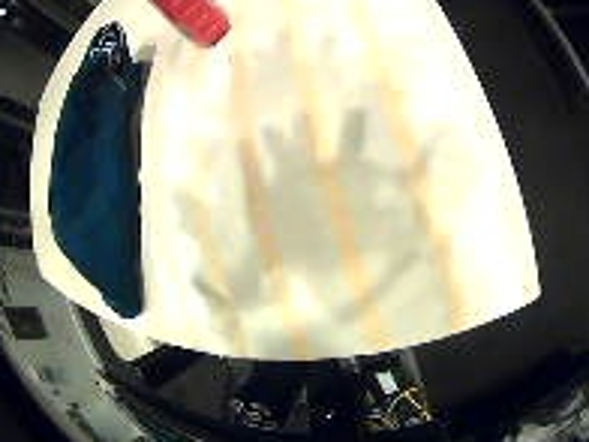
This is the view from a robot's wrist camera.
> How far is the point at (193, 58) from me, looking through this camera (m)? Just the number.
0.224
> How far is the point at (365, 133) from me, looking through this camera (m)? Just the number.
0.156
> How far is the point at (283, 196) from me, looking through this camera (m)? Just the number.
0.186
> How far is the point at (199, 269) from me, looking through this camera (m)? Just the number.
0.228
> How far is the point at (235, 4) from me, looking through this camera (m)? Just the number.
0.199
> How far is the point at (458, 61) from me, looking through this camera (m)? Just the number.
0.118
